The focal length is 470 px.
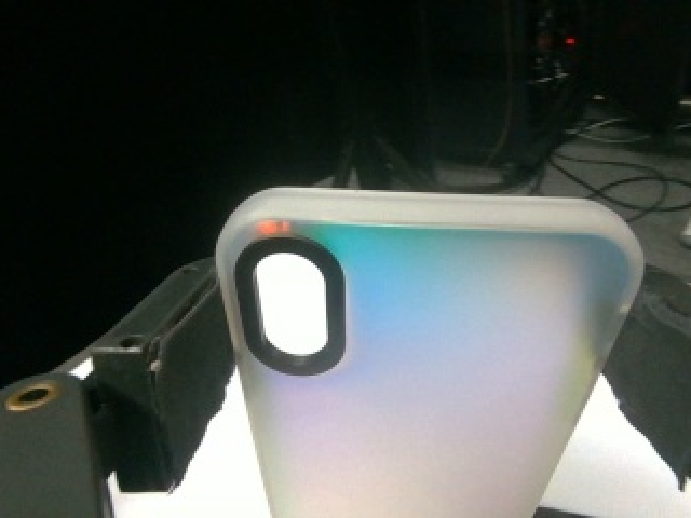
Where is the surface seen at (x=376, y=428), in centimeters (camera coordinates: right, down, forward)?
(0.6, 3.4, 9.3)

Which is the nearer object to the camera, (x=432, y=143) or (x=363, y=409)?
(x=363, y=409)

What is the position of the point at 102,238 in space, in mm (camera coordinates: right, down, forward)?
(-506, -43, 1001)

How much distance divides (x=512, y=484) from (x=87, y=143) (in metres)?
1.02

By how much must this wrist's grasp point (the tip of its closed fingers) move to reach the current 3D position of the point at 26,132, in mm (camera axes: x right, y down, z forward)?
(-572, -229, 732)

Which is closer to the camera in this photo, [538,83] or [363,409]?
[363,409]

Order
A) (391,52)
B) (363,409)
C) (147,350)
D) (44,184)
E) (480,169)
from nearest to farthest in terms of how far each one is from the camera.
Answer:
(147,350), (363,409), (44,184), (391,52), (480,169)

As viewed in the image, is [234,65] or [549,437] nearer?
[549,437]

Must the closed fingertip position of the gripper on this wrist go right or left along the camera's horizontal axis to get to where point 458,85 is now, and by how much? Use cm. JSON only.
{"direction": "right", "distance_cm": 32.8}

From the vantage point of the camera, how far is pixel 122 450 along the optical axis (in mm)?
71

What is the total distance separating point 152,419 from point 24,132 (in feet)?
3.19

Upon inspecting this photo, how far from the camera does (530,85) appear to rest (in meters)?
1.51

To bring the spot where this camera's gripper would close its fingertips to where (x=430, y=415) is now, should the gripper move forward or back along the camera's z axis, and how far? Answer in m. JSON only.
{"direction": "back", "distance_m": 0.021}

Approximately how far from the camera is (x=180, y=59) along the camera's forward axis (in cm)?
104.9

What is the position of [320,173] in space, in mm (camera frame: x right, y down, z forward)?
(-78, -278, 1533)

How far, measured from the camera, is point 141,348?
6.5 cm

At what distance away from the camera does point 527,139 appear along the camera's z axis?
153.1cm

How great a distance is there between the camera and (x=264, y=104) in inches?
50.39

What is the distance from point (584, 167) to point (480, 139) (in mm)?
414

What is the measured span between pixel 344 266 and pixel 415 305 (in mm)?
14

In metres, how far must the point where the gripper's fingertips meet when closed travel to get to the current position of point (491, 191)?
1.59

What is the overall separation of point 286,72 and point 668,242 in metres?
1.16

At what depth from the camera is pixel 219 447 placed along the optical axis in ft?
1.17

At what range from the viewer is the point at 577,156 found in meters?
1.67

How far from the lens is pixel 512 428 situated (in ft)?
0.30

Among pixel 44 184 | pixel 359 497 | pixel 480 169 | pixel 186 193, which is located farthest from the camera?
pixel 480 169
